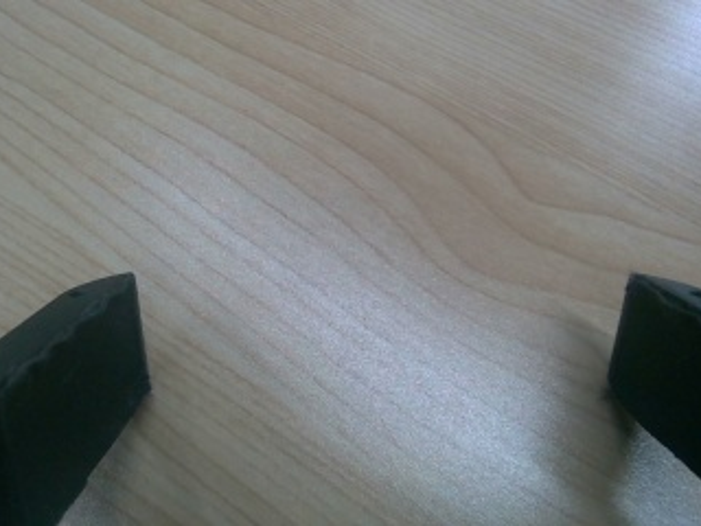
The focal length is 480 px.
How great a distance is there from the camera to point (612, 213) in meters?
0.116

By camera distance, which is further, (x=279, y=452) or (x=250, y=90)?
(x=250, y=90)

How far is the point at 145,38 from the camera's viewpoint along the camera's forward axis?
0.458 ft

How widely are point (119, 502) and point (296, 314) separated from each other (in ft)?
0.160

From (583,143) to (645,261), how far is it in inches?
1.37

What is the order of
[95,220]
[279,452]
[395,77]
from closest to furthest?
[279,452] → [95,220] → [395,77]

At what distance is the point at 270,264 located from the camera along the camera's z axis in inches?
4.25

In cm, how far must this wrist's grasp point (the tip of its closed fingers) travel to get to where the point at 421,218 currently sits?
2.1

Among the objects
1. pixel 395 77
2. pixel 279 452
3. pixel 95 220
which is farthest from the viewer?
pixel 395 77

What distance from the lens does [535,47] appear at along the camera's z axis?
14.1cm

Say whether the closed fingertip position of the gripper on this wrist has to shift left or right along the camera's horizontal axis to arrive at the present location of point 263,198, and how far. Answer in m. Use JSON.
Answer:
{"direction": "left", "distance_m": 0.026}

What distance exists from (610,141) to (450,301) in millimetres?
65

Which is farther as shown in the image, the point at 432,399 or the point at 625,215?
the point at 625,215

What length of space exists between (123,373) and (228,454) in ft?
0.089

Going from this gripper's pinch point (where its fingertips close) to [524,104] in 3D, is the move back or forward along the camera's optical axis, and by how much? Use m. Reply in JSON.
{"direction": "forward", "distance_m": 0.019}

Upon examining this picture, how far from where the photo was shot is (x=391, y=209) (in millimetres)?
115

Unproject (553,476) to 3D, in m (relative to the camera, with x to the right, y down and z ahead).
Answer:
(0.038, 0.040, 0.090)

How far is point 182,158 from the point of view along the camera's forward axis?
121 millimetres

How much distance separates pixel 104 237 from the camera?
11.0 cm

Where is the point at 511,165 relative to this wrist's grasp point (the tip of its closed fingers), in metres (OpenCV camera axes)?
(0.036, -0.031, 0.009)

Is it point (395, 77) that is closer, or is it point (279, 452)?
point (279, 452)

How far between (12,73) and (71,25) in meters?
0.024

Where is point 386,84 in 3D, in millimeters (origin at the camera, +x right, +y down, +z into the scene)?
(10, -50, 133)

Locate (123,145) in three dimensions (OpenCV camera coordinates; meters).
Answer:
(-0.059, -0.031, 0.122)

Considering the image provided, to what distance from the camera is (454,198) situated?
11.7 cm

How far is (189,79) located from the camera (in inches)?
5.21

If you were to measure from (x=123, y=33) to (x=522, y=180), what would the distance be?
123 mm
